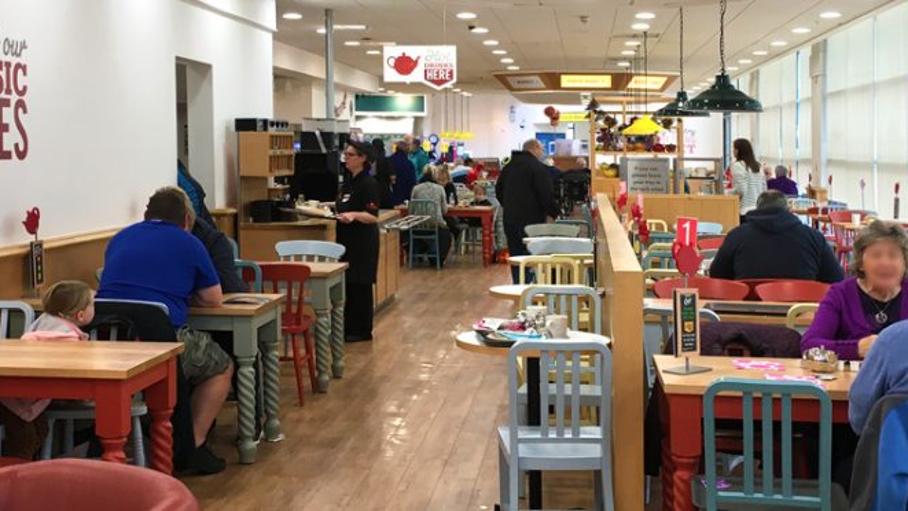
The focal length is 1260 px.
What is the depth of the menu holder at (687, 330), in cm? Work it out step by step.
Opposite edges: (675, 289), (689, 374)
Physical size ~ 27.0 cm
Size in pixels = sqrt((689 - 675)**2 + (374 - 289)**2) = 86 px
Depth = focal length * physical size / size in pixels = 1260 * 27.0 / 86 = 395.6 cm
